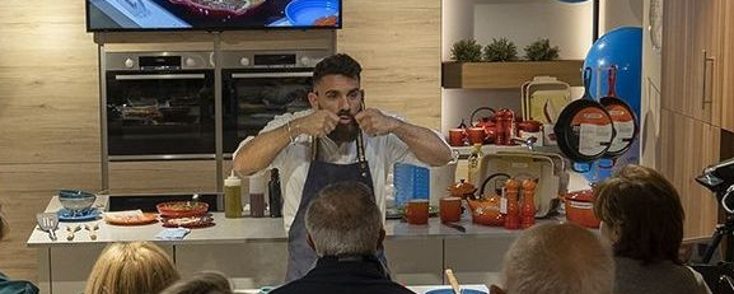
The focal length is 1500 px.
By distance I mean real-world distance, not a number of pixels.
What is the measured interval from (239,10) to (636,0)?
7.23 ft

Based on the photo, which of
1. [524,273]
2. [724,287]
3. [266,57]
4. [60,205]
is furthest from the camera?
[266,57]

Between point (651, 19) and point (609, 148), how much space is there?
1.06 m

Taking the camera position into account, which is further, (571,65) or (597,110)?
(571,65)

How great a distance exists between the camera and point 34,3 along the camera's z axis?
8258mm

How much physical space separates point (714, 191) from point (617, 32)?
249cm

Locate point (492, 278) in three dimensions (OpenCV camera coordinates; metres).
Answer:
(0.52, 0.54, 6.15)

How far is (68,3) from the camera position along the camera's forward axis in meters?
8.26

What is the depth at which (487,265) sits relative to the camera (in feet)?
20.2

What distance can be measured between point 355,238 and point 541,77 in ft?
17.8

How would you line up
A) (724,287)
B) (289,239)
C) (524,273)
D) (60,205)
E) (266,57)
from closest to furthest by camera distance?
(524,273), (724,287), (289,239), (60,205), (266,57)

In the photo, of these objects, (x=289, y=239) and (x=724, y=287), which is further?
(x=289, y=239)

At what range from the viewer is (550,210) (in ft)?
20.7

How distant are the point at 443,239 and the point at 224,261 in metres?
0.89

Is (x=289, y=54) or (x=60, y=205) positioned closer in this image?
(x=60, y=205)

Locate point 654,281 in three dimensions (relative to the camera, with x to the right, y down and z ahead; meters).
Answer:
(0.66, 0.31, 3.47)

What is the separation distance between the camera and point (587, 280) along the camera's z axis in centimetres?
235

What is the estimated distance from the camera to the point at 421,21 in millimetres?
8479

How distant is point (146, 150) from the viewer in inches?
331

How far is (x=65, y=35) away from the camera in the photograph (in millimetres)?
8311

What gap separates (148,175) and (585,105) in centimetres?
364

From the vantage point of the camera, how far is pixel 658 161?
19.3ft

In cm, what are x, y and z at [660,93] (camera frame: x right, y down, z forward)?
(110, -20, 563)
